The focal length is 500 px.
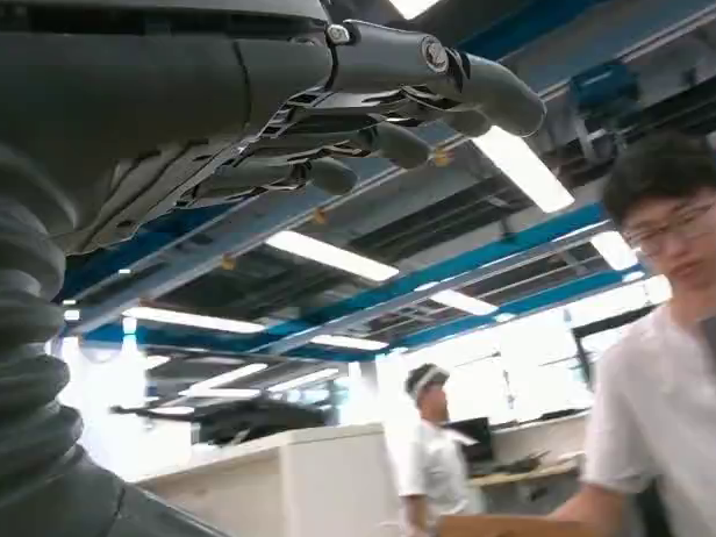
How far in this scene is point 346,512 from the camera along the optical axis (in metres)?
0.648

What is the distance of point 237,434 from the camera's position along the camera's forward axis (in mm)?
758

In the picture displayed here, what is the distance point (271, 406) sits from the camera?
73.8cm

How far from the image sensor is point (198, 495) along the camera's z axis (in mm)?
1025

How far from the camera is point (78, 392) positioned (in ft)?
14.125
